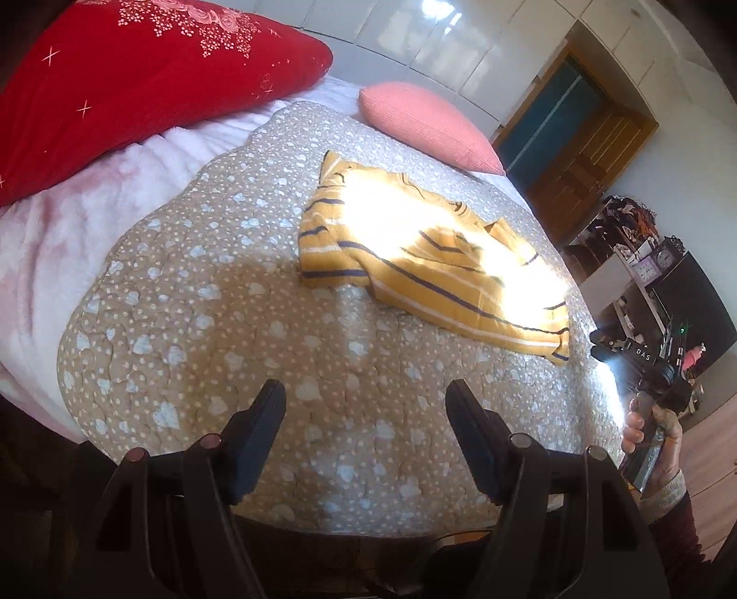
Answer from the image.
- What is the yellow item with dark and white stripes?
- It is a striped garment that resembles a shirt or sweater.
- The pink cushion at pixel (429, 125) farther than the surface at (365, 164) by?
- 10.3 centimeters
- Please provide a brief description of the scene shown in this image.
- The image shows a bedroom in which a striped garment lies on a bed, with two dark gripper fingers in the foreground and a hand holding a black device at the right.
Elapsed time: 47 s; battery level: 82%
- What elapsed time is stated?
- 47 seconds
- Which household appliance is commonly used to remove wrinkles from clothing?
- An iron
